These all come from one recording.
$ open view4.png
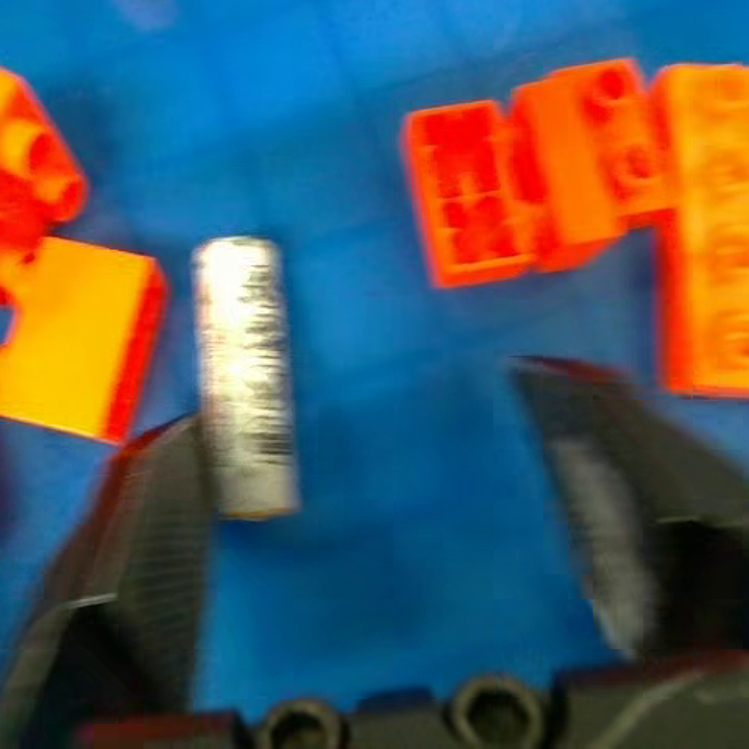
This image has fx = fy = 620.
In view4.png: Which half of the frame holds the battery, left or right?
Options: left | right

left

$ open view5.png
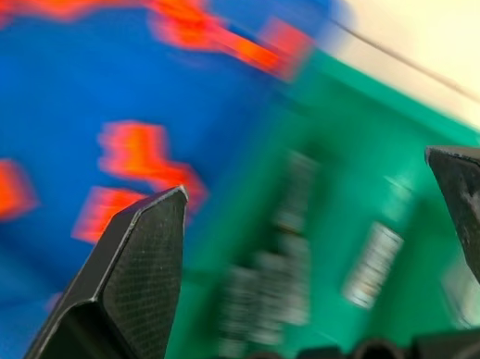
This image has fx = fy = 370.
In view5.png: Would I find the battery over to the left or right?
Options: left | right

right

